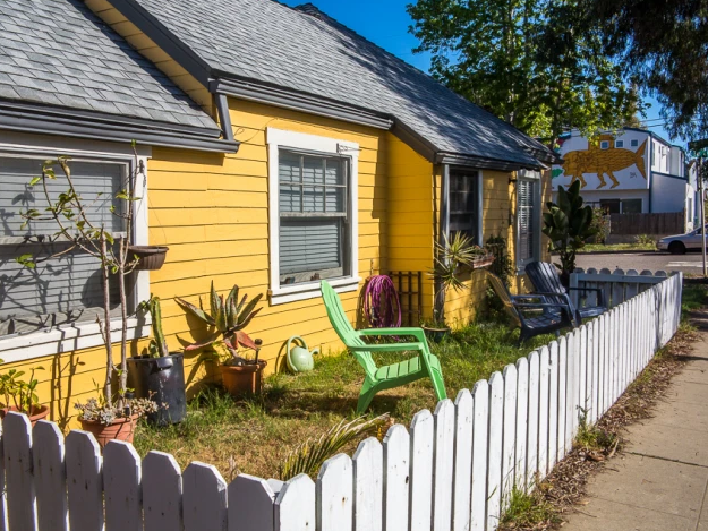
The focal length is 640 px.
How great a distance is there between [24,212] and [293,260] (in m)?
3.35

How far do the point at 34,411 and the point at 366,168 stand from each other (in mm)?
5381

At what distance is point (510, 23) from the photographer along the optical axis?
20.6m

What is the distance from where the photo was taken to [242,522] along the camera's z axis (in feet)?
6.99

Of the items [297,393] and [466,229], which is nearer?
[297,393]

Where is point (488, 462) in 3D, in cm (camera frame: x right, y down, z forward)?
(73, 107, 350)

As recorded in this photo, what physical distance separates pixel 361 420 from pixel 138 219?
257cm

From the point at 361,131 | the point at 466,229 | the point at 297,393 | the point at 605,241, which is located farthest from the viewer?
the point at 605,241

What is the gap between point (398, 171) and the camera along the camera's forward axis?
911 cm

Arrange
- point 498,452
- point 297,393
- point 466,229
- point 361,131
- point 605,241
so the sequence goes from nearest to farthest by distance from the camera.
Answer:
point 498,452 → point 297,393 → point 361,131 → point 466,229 → point 605,241

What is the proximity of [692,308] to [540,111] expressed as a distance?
1091cm

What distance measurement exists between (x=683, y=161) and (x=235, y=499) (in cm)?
4558

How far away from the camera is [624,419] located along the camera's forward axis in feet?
18.2

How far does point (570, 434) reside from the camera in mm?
4750

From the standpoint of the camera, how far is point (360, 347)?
5262mm

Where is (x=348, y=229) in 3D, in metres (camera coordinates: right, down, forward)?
(-0.08, -0.48, 8.37)

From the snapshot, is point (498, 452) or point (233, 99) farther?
point (233, 99)

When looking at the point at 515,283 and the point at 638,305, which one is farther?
the point at 515,283

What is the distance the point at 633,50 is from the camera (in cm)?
1230

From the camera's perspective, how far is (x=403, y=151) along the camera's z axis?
9.02 m

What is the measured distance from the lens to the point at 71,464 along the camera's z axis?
258cm

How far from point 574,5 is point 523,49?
15.0 ft

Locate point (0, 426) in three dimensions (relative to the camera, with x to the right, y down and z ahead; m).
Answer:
(-1.62, 0.74, 2.90)
